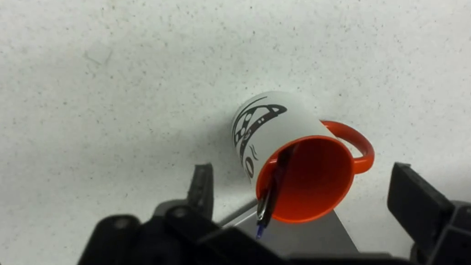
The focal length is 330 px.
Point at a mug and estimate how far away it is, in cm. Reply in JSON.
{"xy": [275, 125], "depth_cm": 27.1}
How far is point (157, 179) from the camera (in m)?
0.348
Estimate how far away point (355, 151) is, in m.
0.358
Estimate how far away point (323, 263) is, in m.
0.094
